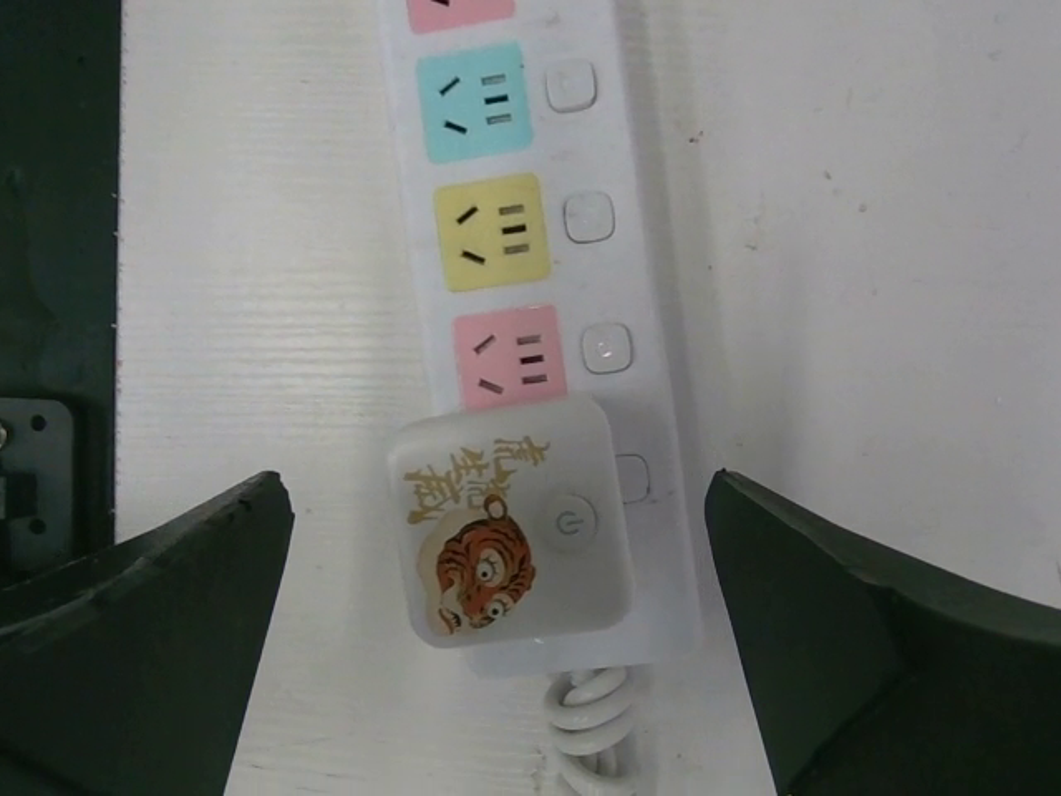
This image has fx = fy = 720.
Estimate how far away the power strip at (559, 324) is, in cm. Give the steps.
Physical span ≈ 7.4 cm
Endpoints: (426, 345), (659, 310)
Span in pixels = √((659 − 426)² + (345 − 310)²) = 236 px
Distance from the camera = focal length × physical span / span in pixels = 720 × 7.4 / 236 = 22.6 cm
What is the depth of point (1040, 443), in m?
0.24
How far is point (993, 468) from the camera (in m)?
0.24
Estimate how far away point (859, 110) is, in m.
0.24
